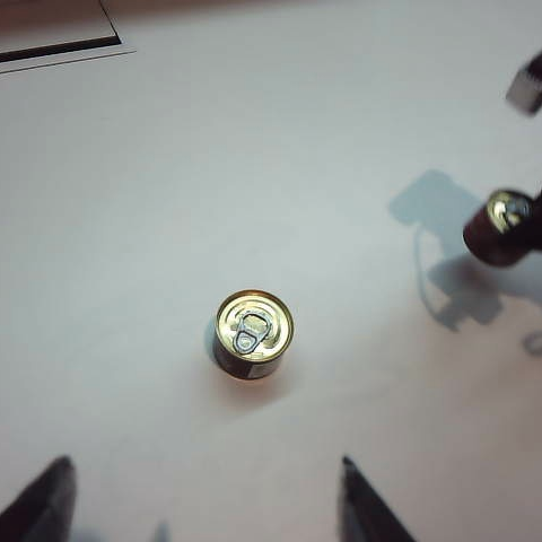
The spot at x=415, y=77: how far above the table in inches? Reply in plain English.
Its height is 0.0 inches.
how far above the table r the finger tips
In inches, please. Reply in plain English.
The drop is 9.7 inches.
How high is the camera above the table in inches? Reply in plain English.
The camera is at 13.7 inches.
